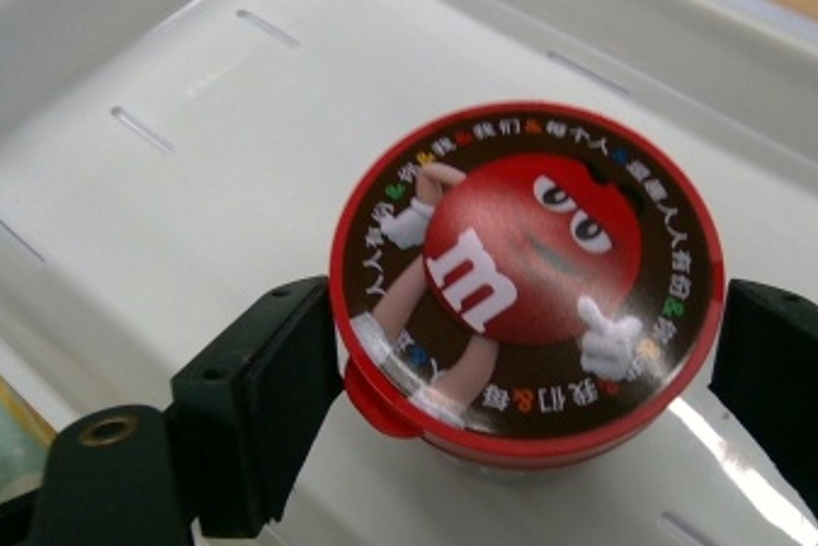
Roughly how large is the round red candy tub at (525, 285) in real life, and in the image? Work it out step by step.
Real span ≈ 6.1 cm
Opposite edges: (331, 285), (722, 285)
Span in the image = 722 - 331 = 391 px
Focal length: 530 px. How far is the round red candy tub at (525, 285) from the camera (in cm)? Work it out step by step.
Distance = focal length × real span / span in the image = 530 × 6.1 / 391 = 8.3 cm
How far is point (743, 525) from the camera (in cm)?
13.5
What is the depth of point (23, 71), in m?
0.18
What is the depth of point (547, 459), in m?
0.07
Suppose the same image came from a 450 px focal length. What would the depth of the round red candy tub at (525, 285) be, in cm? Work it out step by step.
Distance = focal length × real span / span in the image = 450 × 6.1 / 391 = 7.0 cm
